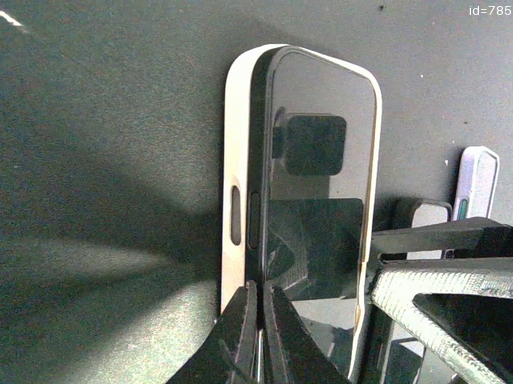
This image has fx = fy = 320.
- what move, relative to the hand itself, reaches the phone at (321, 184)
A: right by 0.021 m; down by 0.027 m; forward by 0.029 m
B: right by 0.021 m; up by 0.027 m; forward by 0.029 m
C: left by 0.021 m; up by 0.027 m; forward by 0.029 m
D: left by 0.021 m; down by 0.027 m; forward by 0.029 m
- B
